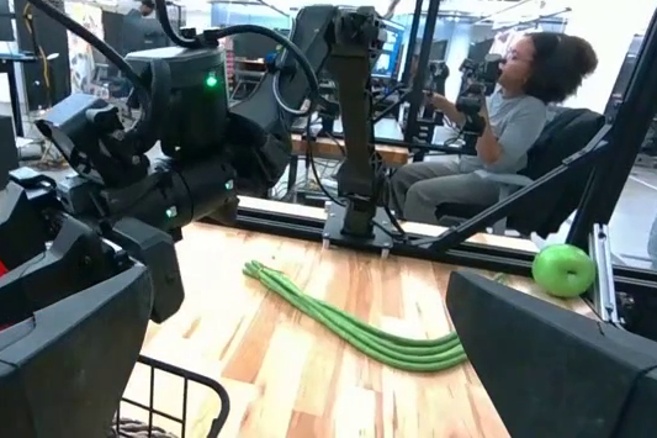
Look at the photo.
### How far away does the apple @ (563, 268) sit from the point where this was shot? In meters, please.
The camera is 0.592 meters from the apple @ (563, 268).

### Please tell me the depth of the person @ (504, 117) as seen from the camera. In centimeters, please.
Depth: 167.9 centimeters.

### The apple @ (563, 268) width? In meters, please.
Close to 0.087 meters.

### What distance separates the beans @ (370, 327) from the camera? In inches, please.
The beans @ (370, 327) sits about 19.5 inches away.

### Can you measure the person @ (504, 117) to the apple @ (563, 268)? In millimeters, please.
roughly 1317 millimeters

